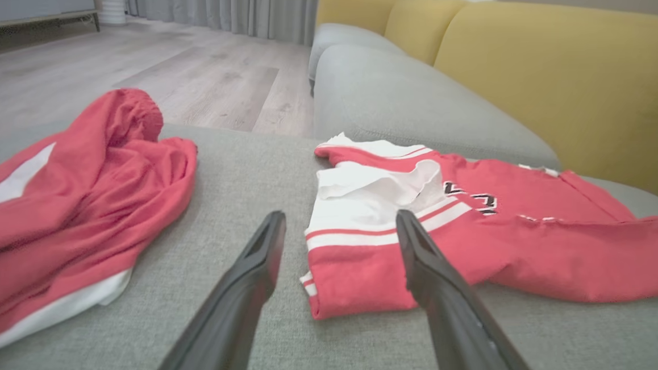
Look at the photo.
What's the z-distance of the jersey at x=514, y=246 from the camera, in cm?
20.4 centimetres

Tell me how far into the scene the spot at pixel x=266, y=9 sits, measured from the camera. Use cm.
307.0 centimetres

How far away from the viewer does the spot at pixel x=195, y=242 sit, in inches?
7.6 inches

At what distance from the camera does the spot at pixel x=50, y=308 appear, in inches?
5.3 inches

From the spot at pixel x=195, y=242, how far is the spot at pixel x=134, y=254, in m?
0.036 metres

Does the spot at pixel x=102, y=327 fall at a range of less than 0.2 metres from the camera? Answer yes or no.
Yes

